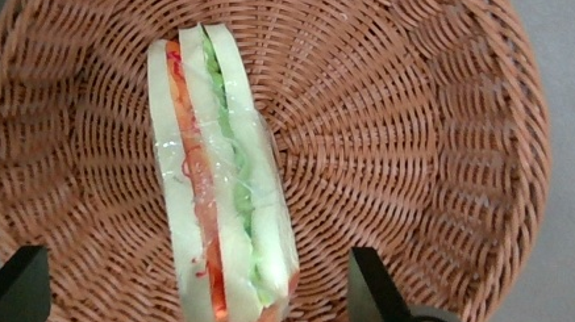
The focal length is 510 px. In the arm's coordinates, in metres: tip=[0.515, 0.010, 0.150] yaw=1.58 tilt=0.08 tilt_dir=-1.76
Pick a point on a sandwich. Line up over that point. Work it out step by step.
Sandwich: pixel (217, 183)
Going straight down, the gripper lands at: (221, 196)
Offset right in the image: about -0.002 m
Offset up in the image: about 0.004 m
Image right, in the arm's axes = (cos(yaw), sin(yaw)) = (cos(1.58), sin(1.58)) = (-0.009, 1.000)
Image up, in the arm's axes = (-sin(yaw), cos(yaw)) = (-1.000, -0.009)
Move = offset right * image right + offset up * image up = -0.002 * (-0.009, 1.000) + 0.004 * (-1.000, -0.009) = (-0.004, -0.002) m
Goal = tip + move = (0.515, 0.010) + (-0.004, -0.002) = (0.511, 0.008) m
Distance to move = sqrt((-0.004)^2 + (-0.002)^2) = 0.004 m
Lined up before the move (within 0.02 m)? 0.004 < 0.02, so yes
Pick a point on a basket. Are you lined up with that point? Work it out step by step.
Basket: pixel (408, 32)
Going straight down, the gripper lands at: (221, 196)
Offset right in the image: about 0.096 m
Offset up in the image: about 0.065 m
Image right, in the arm's axes = (cos(yaw), sin(yaw)) = (cos(1.58), sin(1.58)) = (-0.009, 1.000)
Image up, in the arm's axes = (-sin(yaw), cos(yaw)) = (-1.000, -0.009)
Move = offset right * image right + offset up * image up = 0.096 * (-0.009, 1.000) + 0.065 * (-1.000, -0.009) = (-0.066, 0.095) m
Goal = tip + move = (0.515, 0.010) + (-0.066, 0.095) = (0.449, 0.105) m
Distance to move = sqrt((-0.066)^2 + 0.095^2) = 0.116 m
Lined up (within 0.02 m)? 0.116 >= 0.02, so no
